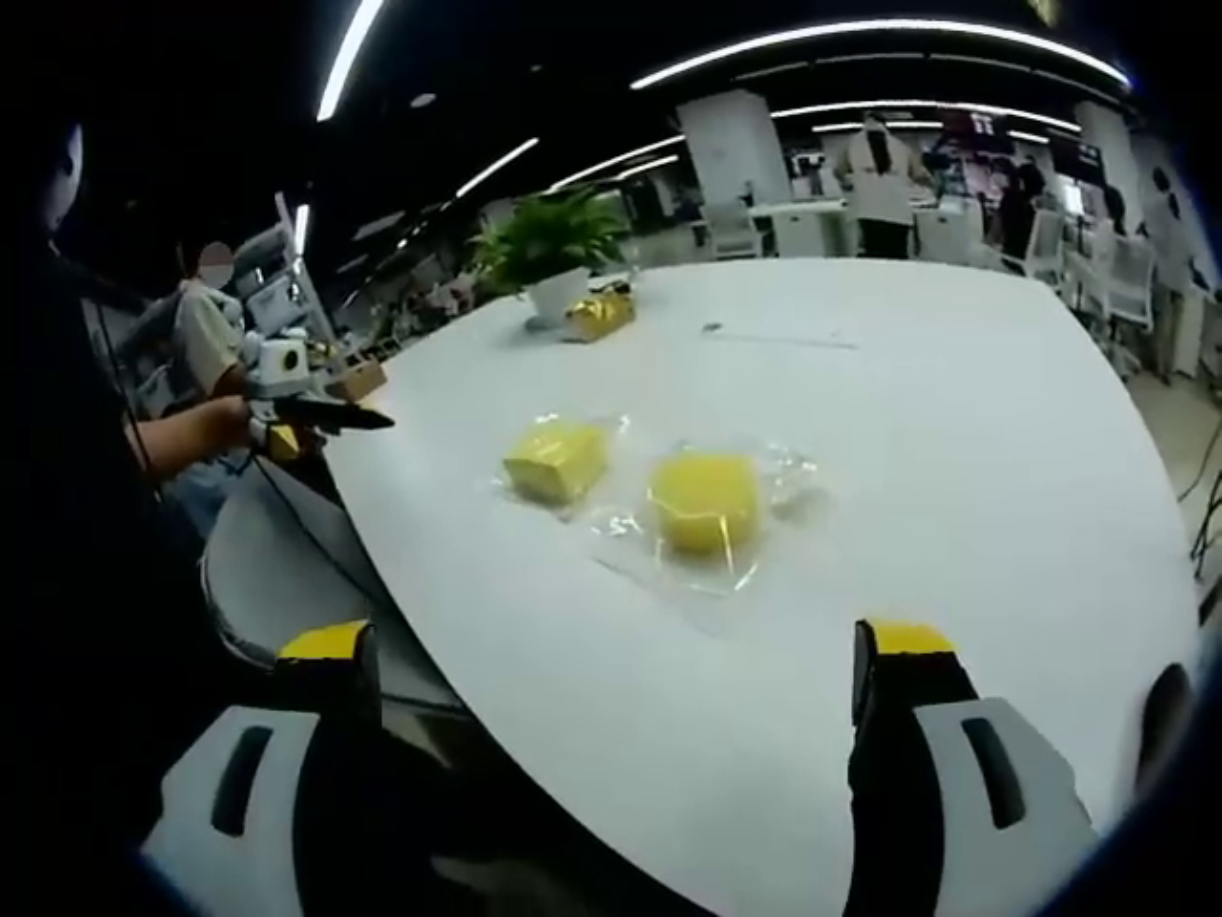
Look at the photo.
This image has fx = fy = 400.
Which lies at a shorter distance from the camera: the yellow silicone block at (701,491) or the potted plant? Format: JSON
Answer: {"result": "yellow silicone block"}
narrower than 30 mm, the yellow silicone block at (701,491)? Format: JSON
Answer: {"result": false}
need distance the yellow silicone block at (701,491) to the potted plant at (541,256)
(in mm) Format: JSON
Answer: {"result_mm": 751}
